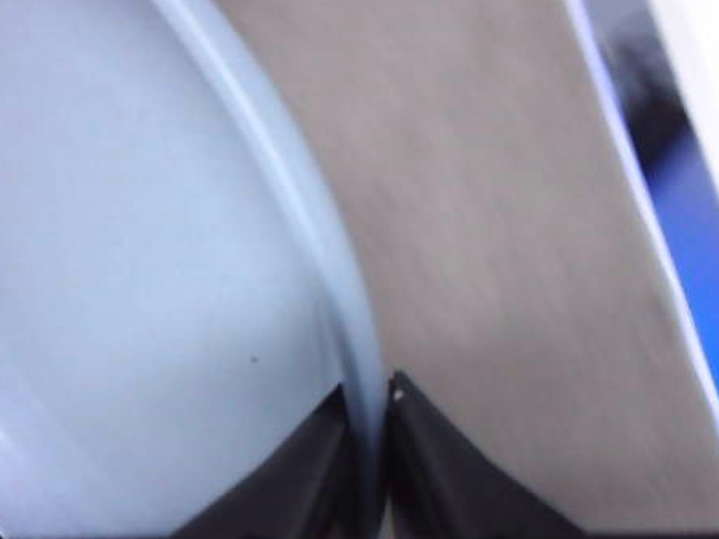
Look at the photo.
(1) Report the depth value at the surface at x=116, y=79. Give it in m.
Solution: approx. 0.133 meters
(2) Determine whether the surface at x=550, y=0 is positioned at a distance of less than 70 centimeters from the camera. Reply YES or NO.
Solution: YES
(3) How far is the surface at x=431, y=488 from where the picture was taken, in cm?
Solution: approx. 8.9 centimeters
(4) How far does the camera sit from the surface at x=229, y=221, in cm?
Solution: approx. 13.3 centimeters
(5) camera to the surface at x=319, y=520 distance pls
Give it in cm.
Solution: approx. 8.4 centimeters
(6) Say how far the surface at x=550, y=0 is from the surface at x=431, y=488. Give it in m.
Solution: approx. 0.356 meters
